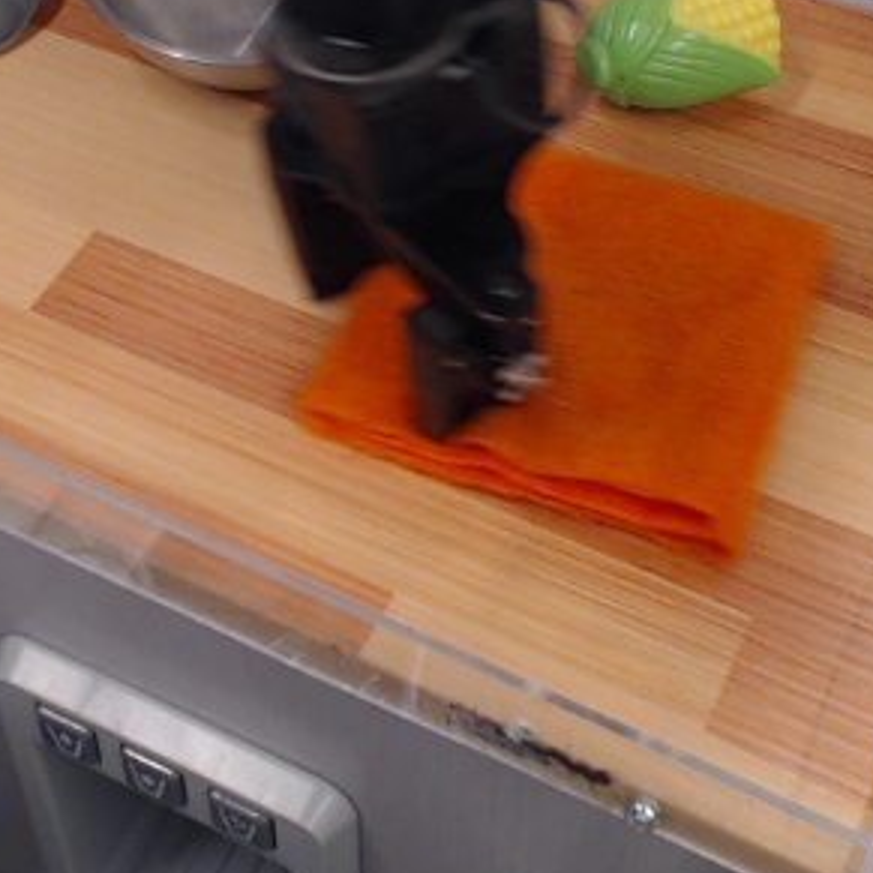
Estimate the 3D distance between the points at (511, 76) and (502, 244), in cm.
3.6
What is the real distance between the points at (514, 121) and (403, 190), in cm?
2.9
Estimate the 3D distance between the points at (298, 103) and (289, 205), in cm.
3.6
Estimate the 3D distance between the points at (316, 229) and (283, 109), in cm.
3.2
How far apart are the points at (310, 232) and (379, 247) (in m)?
0.025
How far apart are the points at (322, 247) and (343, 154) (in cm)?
6.5
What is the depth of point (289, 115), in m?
0.434
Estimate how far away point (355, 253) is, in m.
0.461
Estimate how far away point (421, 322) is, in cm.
38.9
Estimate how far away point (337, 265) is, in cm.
46.0
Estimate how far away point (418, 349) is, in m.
0.398
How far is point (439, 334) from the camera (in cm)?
38.4
